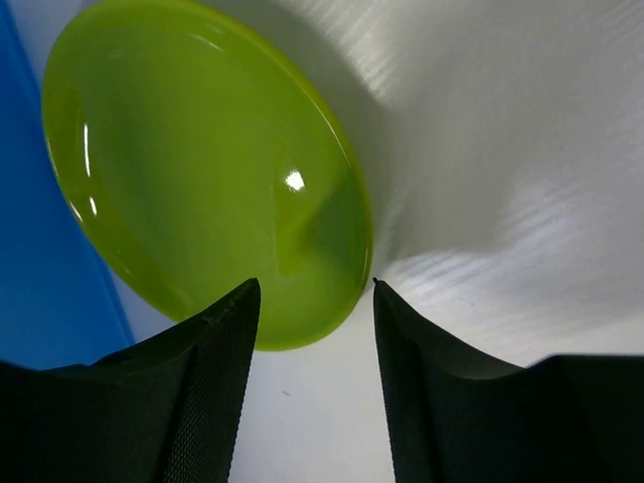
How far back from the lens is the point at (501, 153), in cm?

11.8

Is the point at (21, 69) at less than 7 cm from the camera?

No.

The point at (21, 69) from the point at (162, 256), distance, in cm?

9.7

